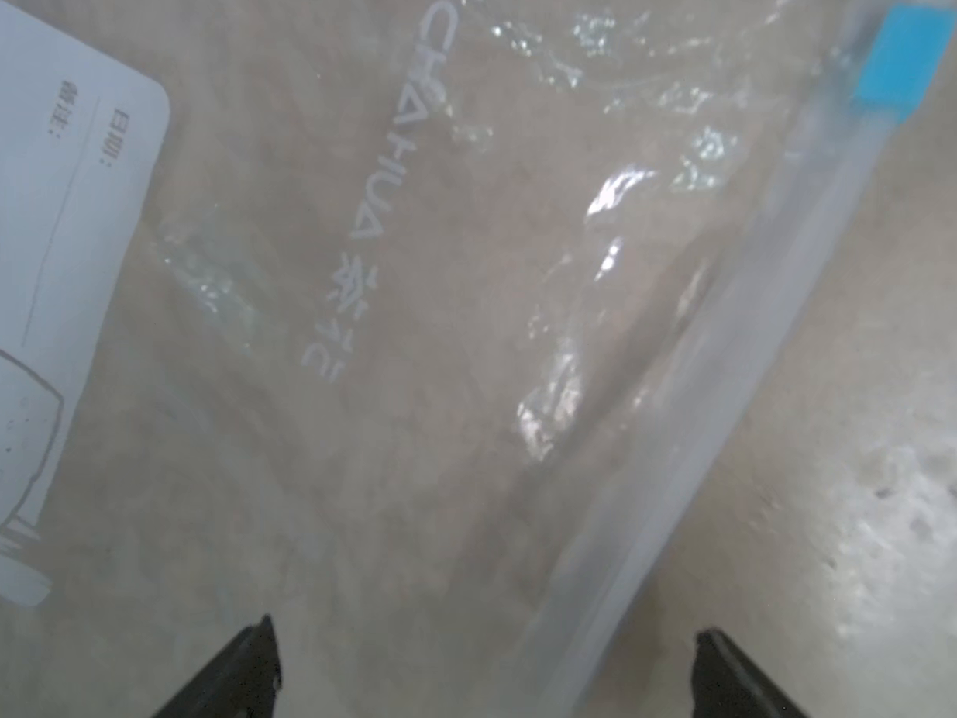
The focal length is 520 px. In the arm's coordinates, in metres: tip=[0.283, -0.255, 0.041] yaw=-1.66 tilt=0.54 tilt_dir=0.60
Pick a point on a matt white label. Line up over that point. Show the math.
Matt white label: pixel (39, 124)
Spot straight below the gripper: (521, 593)
Gap right in the image ≈ -0.120 m
Gap up in the image ≈ 0.105 m
Image right, in the arm's axes = (cos(yaw), sin(yaw)) = (cos(-1.66), sin(-1.66)) = (-0.089, -0.996)
Image up, in the arm's axes = (-sin(yaw), cos(yaw)) = (0.996, -0.089)
Move = gap right · image right + gap up · image up = -0.120 · (-0.089, -0.996) + 0.105 · (0.996, -0.089) = (0.115, 0.110) m
New position = tip + move = (0.283, -0.255) + (0.115, 0.110) = (0.398, -0.145) m
Length of the move = √(0.115² + 0.110²) = 0.159 m
Lined up before moving (within 0.02 m)? 0.159 ≥ 0.02, so no
